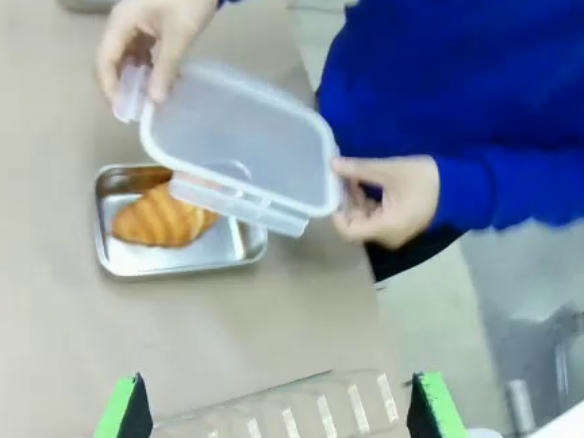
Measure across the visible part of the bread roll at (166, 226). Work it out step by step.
True size ≈ 8.0 cm
Edges: (130, 204), (191, 241)
Apparent size = √((191 − 130)² + (241 − 204)²) = 71 px
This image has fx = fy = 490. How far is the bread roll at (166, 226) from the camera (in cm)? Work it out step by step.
Depth = focal length × true size / apparent size = 490 × 8.0 / 71 = 55.2 cm
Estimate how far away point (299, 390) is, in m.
0.54
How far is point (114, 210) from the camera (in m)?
0.55
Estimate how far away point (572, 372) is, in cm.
184.7
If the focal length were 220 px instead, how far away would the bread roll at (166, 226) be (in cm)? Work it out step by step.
Depth = focal length × true size / apparent size = 220 × 8.0 / 71 = 24.8 cm
